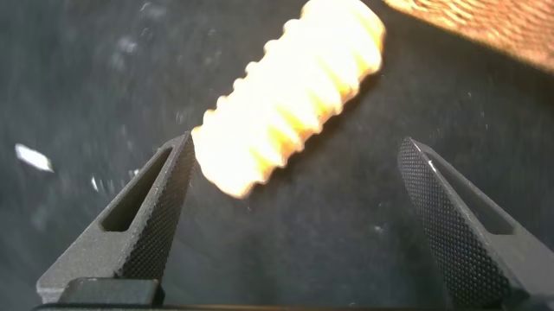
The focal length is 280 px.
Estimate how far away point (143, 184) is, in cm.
9.7
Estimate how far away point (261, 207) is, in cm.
19.7
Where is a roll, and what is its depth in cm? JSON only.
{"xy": [290, 95], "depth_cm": 16.7}
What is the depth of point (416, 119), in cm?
18.6
